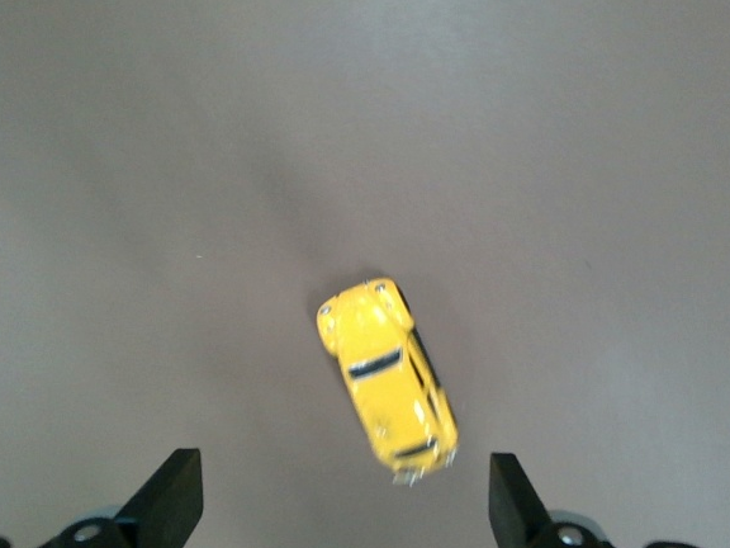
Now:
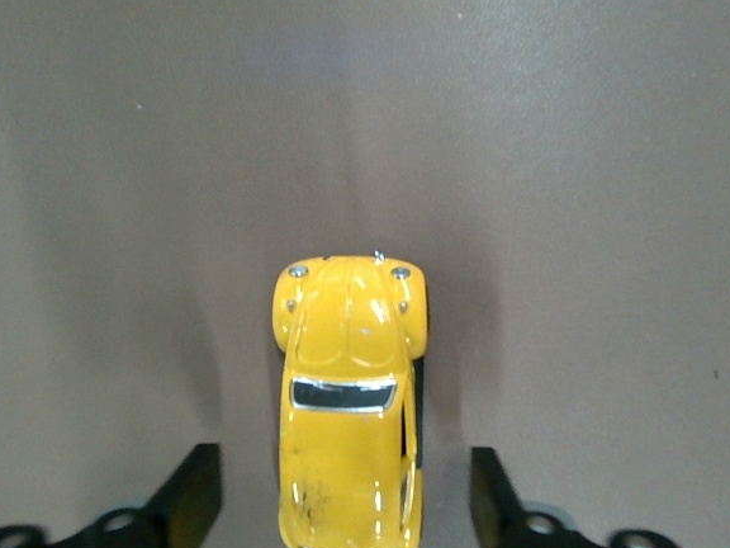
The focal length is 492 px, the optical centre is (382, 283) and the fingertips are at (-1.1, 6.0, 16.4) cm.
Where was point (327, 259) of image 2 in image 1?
[338, 296]
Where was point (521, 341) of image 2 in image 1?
[467, 297]
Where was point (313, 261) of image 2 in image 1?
[331, 300]
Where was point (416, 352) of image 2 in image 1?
[407, 326]
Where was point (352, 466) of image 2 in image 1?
[396, 398]
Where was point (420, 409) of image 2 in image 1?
[427, 356]
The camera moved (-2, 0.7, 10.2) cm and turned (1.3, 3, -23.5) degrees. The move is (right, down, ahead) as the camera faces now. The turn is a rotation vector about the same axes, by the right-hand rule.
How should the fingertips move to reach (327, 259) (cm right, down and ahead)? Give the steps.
Same point in image 1: (338, 296)
Lens distortion: small
With the camera's turn undone = (338, 296) rotated by (-1.3, -3, 23.5) degrees = (309, 283)
Disparity in y = 283 - 259 = 24 px
Pixels from centre = 283 - 283 = 0 px
Depth = (focal length * move down - pixels from centre * move ahead) / disparity = (492 * 0.7 - 0 * 10.2) / 24 = (344.4 - 0) / 24 = 344.4 / 24 = 14.3 cm
Right of the camera = (x - centre x) * depth / focal length = (327 - 382) * 14.3 / 492 = -1.6 cm
Down from the camera = (y - centre y) * depth / focal length = (259 - 283) * 14.3 / 492 = -0.7 cm
Offset = (right, down, depth) - fingertips = (-1.6, -0.7, 14.3) - (-1.1, 6.0, 16.4) = (-0.5, -6.7, -2.1) cm
Is that point where the fingertips would close? no
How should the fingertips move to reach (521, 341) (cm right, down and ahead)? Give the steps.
Same point in image 1: (467, 297)
Lens distortion: small
With the camera's turn undone = (467, 297) rotated by (-1.3, -3, 23.5) degrees = (427, 335)
Disparity in x = 427 - 521 = -94 px
Pixels from centre = 427 - 382 = 45 px
Depth = (focal length * move right - pixels from centre * move ahead) / disparity = (492 * (-2) - 45 * 10.2) / (-94) = (-984 - 459) / (-94) = -1443 / (-94) = 15.4 cm
Right of the camera = (x - centre x) * depth / focal length = (521 - 382) * 15.4 / 492 = 4.4 cm
Down from the camera = (y - centre y) * depth / focal length = (341 - 283) * 15.4 / 492 = 1.8 cm
Offset = (right, down, depth) - fingertips = (4.4, 1.8, 15.4) - (-1.1, 6.0, 16.4) = (5.5, -4.2, -1.0) cm
Is that point where the fingertips would close? no
